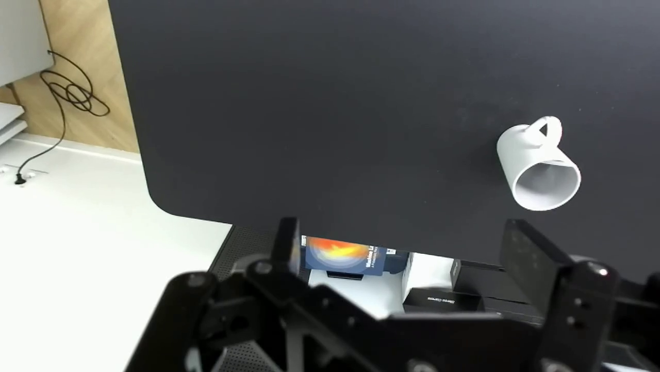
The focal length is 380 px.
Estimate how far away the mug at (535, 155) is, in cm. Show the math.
Physical size ≈ 13.7 cm
Opposite edges: (523, 124), (555, 207)
Size in pixels = sqrt((555 - 523)^2 + (207 - 124)^2) = 89 px
Distance from the camera = focal length * physical size / size in pixels = 380 * 13.7 / 89 = 58.5 cm
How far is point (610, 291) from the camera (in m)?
0.103
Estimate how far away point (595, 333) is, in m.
0.082
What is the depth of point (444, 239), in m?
0.747
